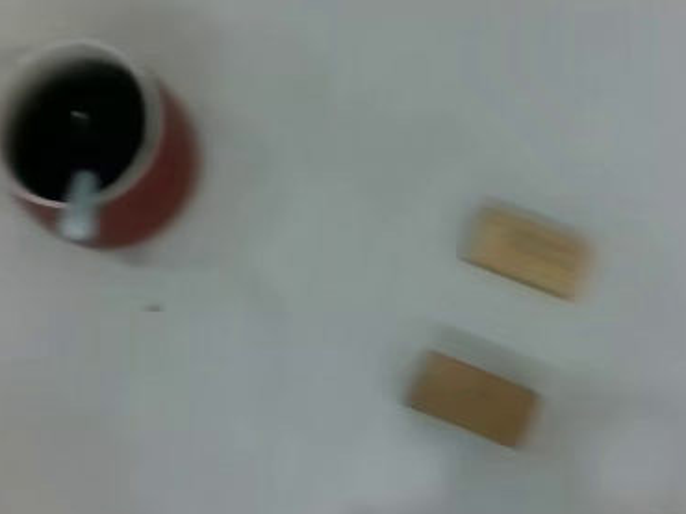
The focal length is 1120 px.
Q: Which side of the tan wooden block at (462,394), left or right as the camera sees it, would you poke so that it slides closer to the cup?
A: right
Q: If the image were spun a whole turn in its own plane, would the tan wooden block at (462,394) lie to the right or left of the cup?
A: right
